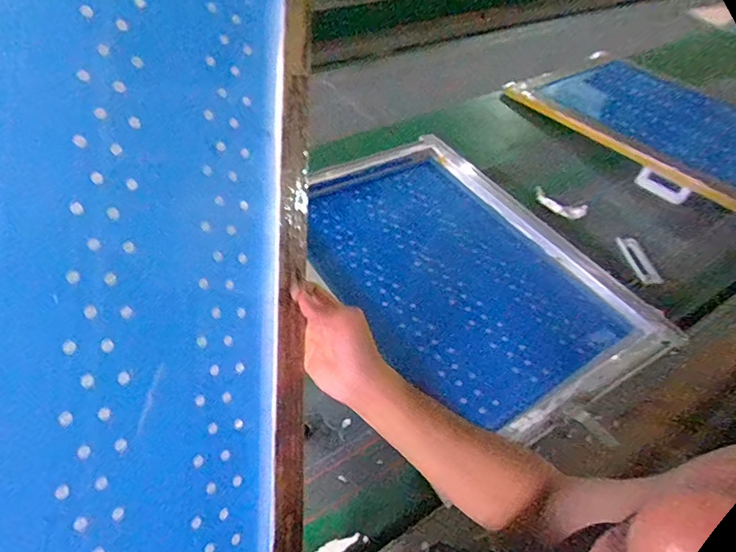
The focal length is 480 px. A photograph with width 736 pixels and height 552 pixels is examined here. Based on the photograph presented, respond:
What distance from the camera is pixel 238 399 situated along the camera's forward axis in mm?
496

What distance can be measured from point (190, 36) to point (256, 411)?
38.6 cm

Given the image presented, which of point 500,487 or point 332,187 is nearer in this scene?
point 500,487

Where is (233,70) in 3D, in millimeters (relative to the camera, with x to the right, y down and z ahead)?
(-142, -217, 513)

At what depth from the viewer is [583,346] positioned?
82.2 centimetres

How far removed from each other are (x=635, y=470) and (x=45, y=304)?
709 mm

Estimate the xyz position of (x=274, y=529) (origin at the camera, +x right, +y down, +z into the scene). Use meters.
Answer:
(-0.101, 0.272, 0.520)

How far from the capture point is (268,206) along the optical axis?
54.1 cm

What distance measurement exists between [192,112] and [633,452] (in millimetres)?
697

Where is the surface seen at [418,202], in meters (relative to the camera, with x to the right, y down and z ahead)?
(0.115, -0.167, 1.098)

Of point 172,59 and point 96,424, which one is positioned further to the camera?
point 172,59

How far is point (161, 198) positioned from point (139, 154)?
4.3cm

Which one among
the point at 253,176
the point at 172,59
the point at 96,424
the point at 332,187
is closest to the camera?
the point at 96,424

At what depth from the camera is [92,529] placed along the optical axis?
0.398 meters

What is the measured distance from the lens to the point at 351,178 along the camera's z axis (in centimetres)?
111.7

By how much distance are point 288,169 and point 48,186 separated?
0.243 m

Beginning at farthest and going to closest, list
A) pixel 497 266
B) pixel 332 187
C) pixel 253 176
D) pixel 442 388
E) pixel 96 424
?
pixel 332 187 → pixel 497 266 → pixel 442 388 → pixel 253 176 → pixel 96 424

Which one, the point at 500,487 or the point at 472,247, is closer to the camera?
the point at 500,487

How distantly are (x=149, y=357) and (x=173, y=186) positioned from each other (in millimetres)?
162

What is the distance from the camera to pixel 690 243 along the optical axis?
104.7 cm

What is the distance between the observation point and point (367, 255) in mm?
955

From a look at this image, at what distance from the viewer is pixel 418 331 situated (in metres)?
0.841

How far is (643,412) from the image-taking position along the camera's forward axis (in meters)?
0.724
